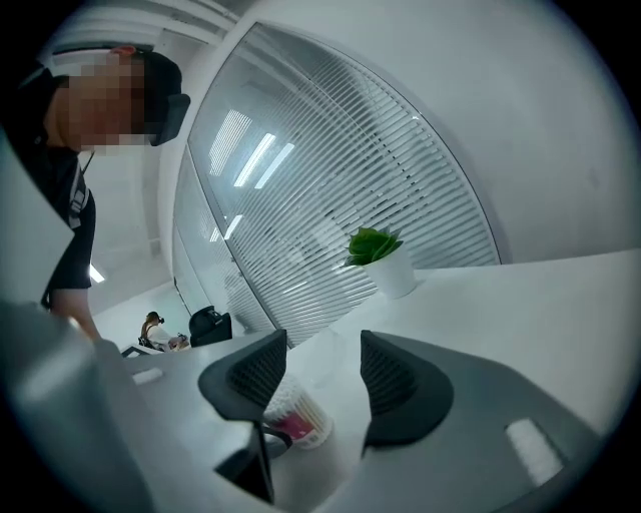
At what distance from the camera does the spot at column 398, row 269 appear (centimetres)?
around 27.6 centimetres
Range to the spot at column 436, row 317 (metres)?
around 0.180 metres
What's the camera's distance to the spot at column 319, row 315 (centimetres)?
around 68.1 centimetres
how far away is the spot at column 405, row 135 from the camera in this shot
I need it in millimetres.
around 344 millimetres
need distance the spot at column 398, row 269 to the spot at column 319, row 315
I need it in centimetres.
around 50.1 centimetres
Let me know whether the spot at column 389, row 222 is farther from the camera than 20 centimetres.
yes
